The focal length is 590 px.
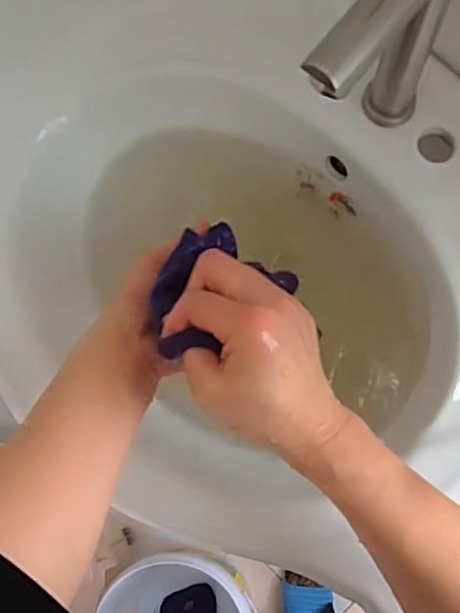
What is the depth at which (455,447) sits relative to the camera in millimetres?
410

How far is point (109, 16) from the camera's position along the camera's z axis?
0.547 metres

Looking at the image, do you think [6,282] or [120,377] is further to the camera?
[6,282]

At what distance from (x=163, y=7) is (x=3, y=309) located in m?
0.287

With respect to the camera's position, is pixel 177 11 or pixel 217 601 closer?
pixel 177 11

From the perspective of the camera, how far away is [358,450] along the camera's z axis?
29.8 cm

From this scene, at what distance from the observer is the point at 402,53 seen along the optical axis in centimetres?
42.2

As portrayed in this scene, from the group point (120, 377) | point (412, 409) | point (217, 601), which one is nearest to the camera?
point (120, 377)

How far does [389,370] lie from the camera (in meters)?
0.465

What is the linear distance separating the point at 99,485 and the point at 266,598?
35.28 inches

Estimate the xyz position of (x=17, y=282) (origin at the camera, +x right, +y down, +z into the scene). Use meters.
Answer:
(-0.168, -0.015, 0.488)

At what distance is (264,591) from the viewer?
3.516ft

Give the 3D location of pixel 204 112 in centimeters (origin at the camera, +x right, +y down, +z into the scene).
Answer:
(-2.0, -16.4, 55.5)

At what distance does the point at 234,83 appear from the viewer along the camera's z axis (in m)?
0.550

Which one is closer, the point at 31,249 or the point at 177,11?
the point at 31,249

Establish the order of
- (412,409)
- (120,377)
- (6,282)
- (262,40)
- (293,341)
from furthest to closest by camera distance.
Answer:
(262,40)
(6,282)
(412,409)
(120,377)
(293,341)

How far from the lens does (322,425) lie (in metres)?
0.299

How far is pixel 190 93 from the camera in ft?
1.818

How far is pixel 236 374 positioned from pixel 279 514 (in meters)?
0.170

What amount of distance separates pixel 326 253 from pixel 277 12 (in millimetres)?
201

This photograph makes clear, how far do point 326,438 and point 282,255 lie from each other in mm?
243

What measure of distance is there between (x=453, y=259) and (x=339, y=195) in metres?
0.123

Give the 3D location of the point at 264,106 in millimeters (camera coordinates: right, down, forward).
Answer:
(32, -168, 547)
